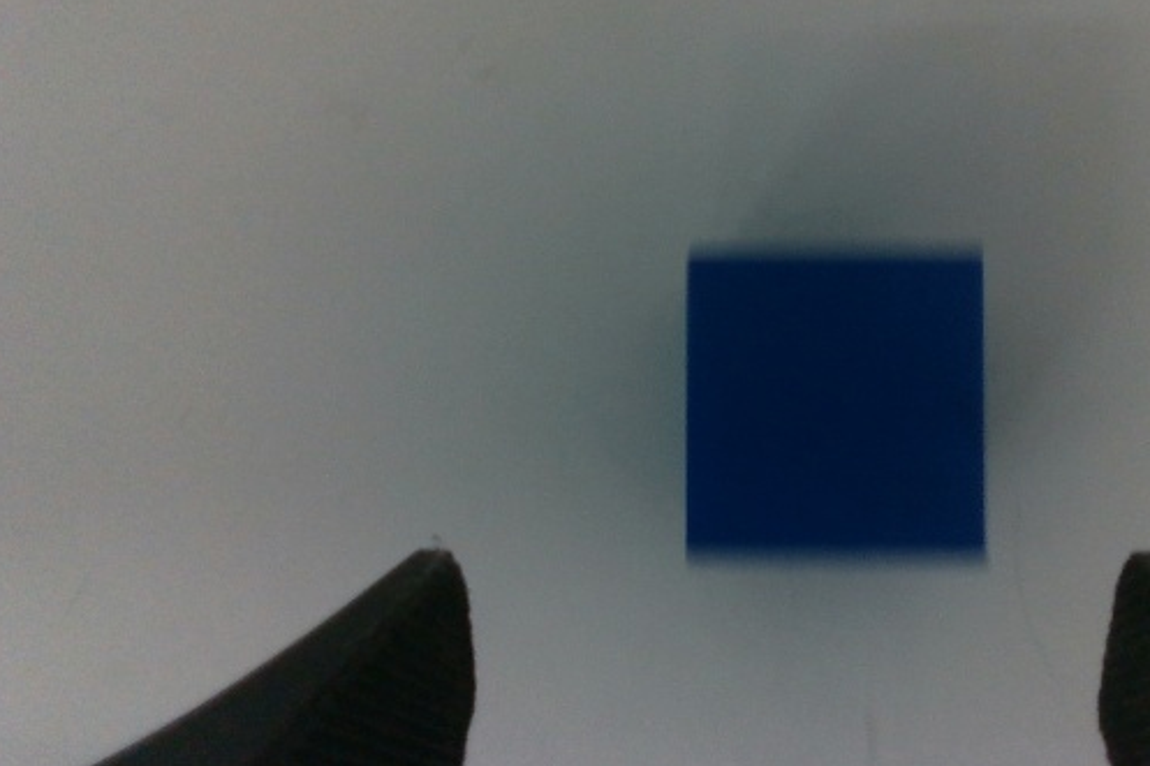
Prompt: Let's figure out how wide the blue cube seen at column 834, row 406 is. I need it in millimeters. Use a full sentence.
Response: The physical width of the blue cube seen at column 834, row 406 comes out to 49 millimeters.

